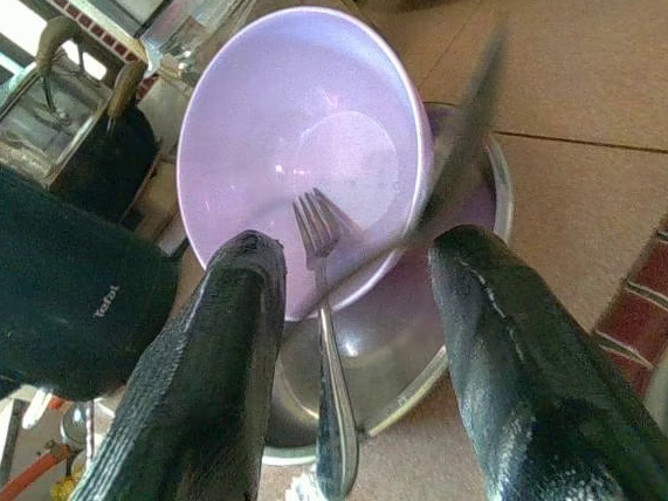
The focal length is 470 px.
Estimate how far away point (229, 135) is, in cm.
25.6
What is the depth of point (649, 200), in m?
0.161
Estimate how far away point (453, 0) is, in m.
0.333
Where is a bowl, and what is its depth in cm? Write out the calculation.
Position in the image: (304, 103)
Edges: (215, 57), (371, 248)
Size in pixels = √((371 − 215)² + (248 − 57)²) = 247 px
Actual size ≈ 12.5 cm
Depth = focal length × actual size / size in pixels = 470 × 12.5 / 247 = 23.8 cm
